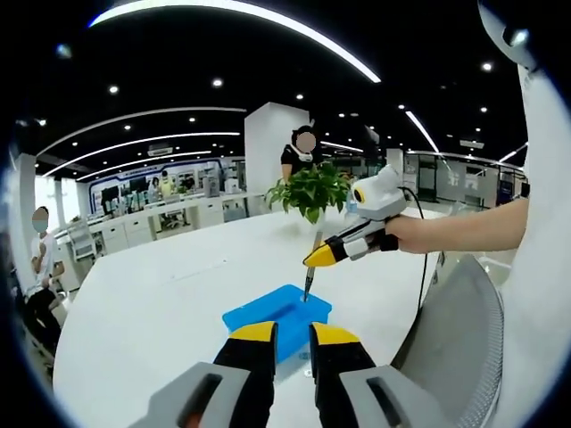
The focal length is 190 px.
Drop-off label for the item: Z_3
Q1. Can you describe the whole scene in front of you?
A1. I'm looking over a large white table with a blue tray and a leafy green plant on it, in a big room with a dark ceiling and bright lights. On the right, an arm reaches in holding a yellow-tipped gripper device over the tray. Other people, desks and cabinets can be seen in the background.

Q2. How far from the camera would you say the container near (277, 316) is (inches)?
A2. 14.4 in

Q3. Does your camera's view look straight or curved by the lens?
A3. The view is strongly curved, as with a fisheye lens, and the corners are dark.

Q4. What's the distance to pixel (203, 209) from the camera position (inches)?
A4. 100.6 in

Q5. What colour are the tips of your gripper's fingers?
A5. The tips of my gripper's fingers are yellow.

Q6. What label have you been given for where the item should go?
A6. The label is Z_3.

